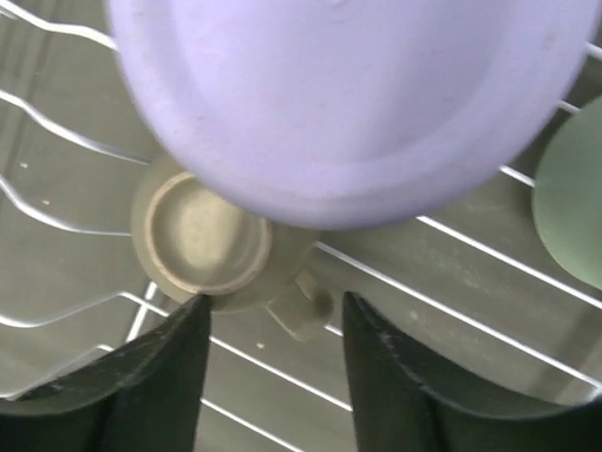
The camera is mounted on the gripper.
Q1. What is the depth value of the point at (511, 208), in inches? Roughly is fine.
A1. 8 in

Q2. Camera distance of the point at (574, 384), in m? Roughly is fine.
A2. 0.21 m

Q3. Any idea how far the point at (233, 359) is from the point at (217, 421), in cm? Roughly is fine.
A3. 4 cm

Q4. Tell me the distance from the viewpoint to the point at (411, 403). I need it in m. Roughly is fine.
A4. 0.07 m

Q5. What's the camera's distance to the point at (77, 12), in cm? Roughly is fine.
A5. 21 cm

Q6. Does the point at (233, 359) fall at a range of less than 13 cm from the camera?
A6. no

